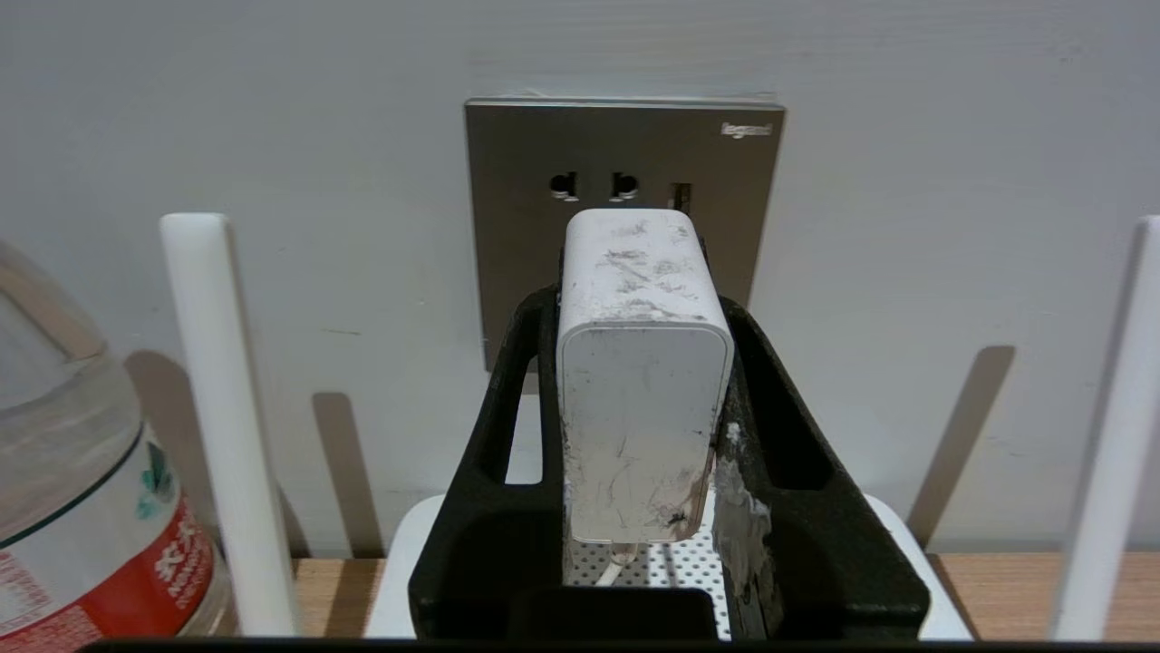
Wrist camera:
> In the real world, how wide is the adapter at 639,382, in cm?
2.9 cm
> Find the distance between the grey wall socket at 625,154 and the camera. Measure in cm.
16.7 cm
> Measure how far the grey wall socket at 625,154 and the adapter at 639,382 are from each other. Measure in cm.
9.0 cm
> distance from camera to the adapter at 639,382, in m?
0.099 m
